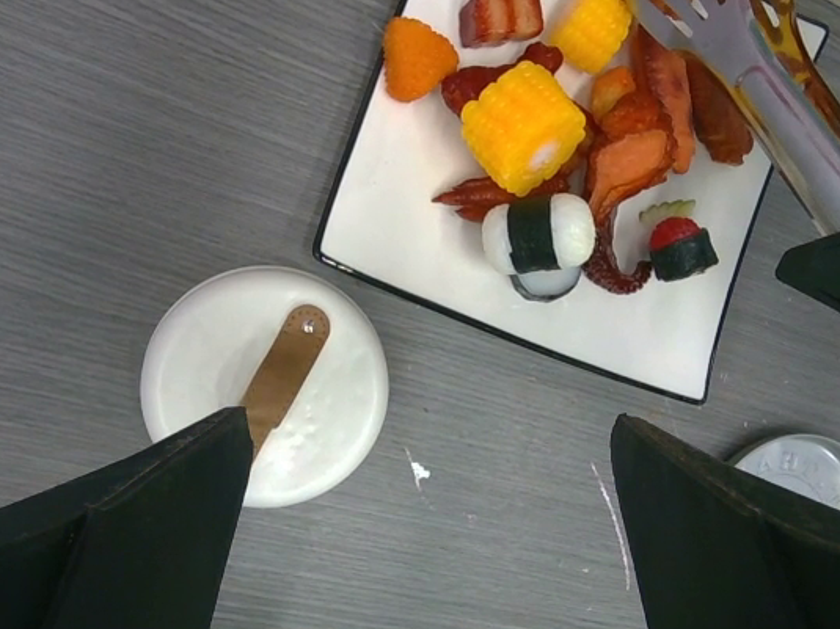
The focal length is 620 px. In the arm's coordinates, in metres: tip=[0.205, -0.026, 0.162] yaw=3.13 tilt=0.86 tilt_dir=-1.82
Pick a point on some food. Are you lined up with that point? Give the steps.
Food: pixel (495, 18)
Going straight down, the gripper lands at: (354, 375)
Offset right in the image ≈ 0.059 m
Offset up in the image ≈ 0.159 m
Image right, in the arm's axes = (cos(yaw), sin(yaw)) = (cos(3.13), sin(3.13)) = (-1.000, 0.012)
Image up, in the arm's axes = (-sin(yaw), cos(yaw)) = (-0.012, -1.000)
Move = offset right × image right + offset up × image up = 0.059 × (-1.000, 0.012) + 0.159 × (-0.012, -1.000) = (-0.061, -0.158) m
Goal = tip + move = (0.205, -0.026) + (-0.061, -0.158) = (0.144, -0.184) m
Length of the move = √((-0.061)² + (-0.158)²) = 0.169 m
Lined up (within 0.02 m)? 0.169 ≥ 0.02, so no
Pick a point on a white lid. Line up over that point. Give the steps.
White lid: pixel (212, 339)
Going straight down, the gripper lands at: (354, 375)
Offset right in the image ≈ -0.060 m
Offset up in the image ≈ 0.015 m
Image right, in the arm's axes = (cos(yaw), sin(yaw)) = (cos(3.13), sin(3.13)) = (-1.000, 0.012)
Image up, in the arm's axes = (-sin(yaw), cos(yaw)) = (-0.012, -1.000)
Move = offset right × image right + offset up × image up = -0.060 × (-1.000, 0.012) + 0.015 × (-0.012, -1.000) = (0.060, -0.016) m
Goal = tip + move = (0.205, -0.026) + (0.060, -0.016) = (0.265, -0.042) m
Length of the move = √(0.060² + (-0.016)²) = 0.062 m
Lined up before moving (within 0.02 m)? 0.062 ≥ 0.02, so no
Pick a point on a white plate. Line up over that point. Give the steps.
White plate: pixel (652, 339)
Going straight down, the gripper lands at: (354, 375)
Offset right in the image ≈ 0.154 m
Offset up in the image ≈ 0.016 m
Image right, in the arm's axes = (cos(yaw), sin(yaw)) = (cos(3.13), sin(3.13)) = (-1.000, 0.012)
Image up, in the arm's axes = (-sin(yaw), cos(yaw)) = (-0.012, -1.000)
Move = offset right × image right + offset up × image up = 0.154 × (-1.000, 0.012) + 0.016 × (-0.012, -1.000) = (-0.154, -0.014) m
Goal = tip + move = (0.205, -0.026) + (-0.154, -0.014) = (0.051, -0.040) m
Length of the move = √((-0.154)² + (-0.014)²) = 0.155 m
Lined up before moving (within 0.02 m)? 0.155 ≥ 0.02, so no
